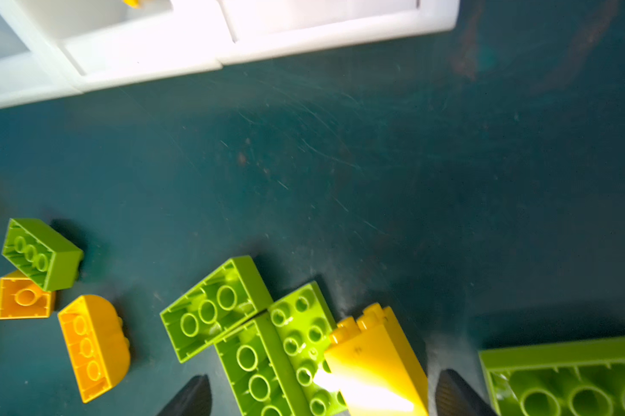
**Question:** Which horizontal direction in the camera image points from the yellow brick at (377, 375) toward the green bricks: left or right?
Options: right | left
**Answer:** left

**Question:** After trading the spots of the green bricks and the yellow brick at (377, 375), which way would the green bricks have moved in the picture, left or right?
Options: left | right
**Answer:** right

